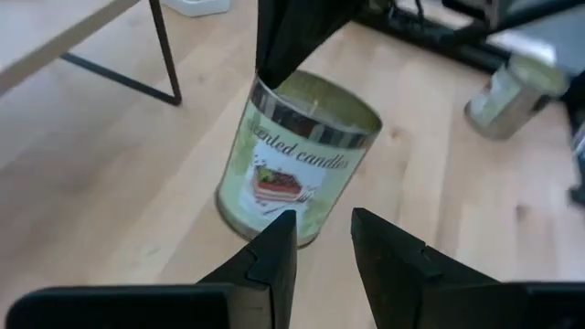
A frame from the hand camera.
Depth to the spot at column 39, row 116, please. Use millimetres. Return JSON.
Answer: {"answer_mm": 321}
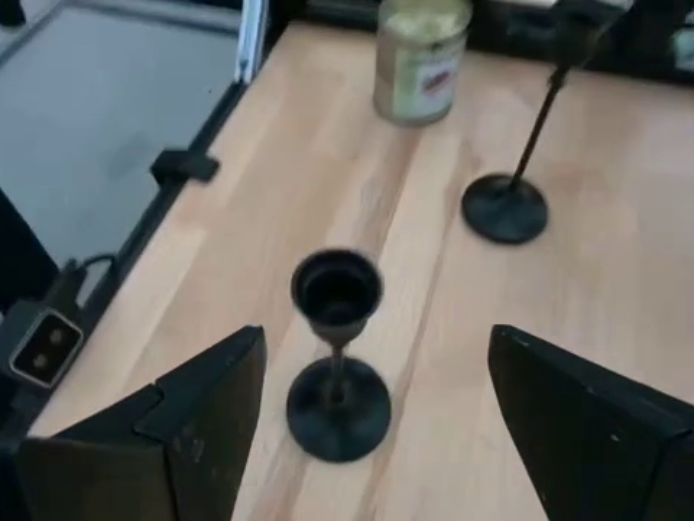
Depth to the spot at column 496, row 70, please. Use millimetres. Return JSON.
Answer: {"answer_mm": 482}
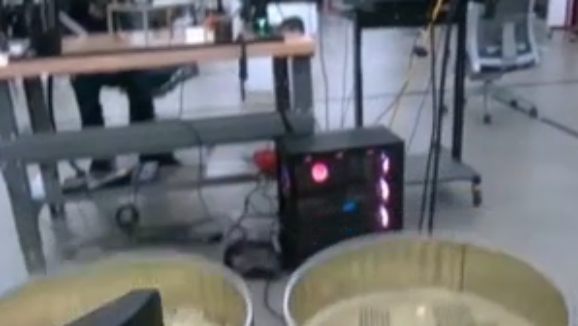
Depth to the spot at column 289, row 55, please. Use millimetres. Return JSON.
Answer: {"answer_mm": 2479}
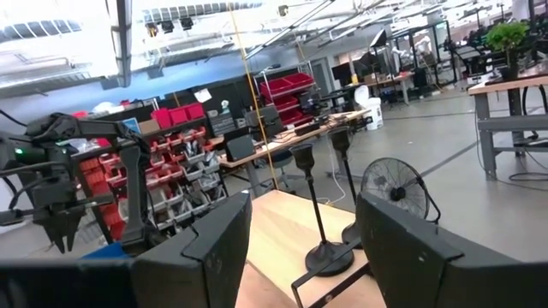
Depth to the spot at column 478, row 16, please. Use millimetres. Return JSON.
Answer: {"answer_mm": 4722}
